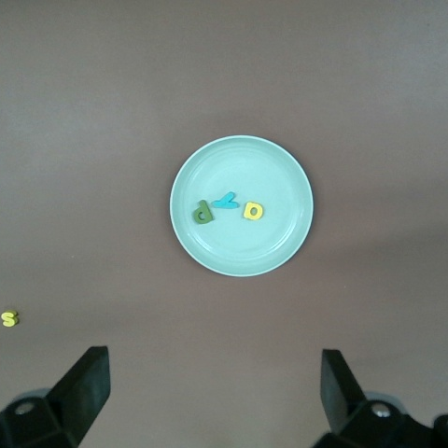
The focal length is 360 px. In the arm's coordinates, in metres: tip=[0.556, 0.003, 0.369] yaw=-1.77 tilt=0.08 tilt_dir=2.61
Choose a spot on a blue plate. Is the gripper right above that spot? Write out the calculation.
Blue plate: at (241, 201)
Where the gripper would land: (238, 217)
Gap right in the picture ≈ 0.003 m
Gap up in the picture ≈ 0.023 m
Picture right, in the arm's axes = (cos(yaw), sin(yaw)) = (cos(-1.77), sin(-1.77)) = (-0.198, -0.980)
Picture up, in the arm's axes = (-sin(yaw), cos(yaw)) = (0.980, -0.198)
Move = gap right × picture right + gap up × picture up = 0.003 × (-0.198, -0.980) + 0.023 × (0.980, -0.198) = (0.022, -0.007) m
Goal = tip + move = (0.556, 0.003) + (0.022, -0.007) = (0.578, -0.004) m
Distance to move = √(0.022² + (-0.007)²) = 0.023 m
Lined up (within 0.02 m)? 0.023 ≥ 0.02, so no
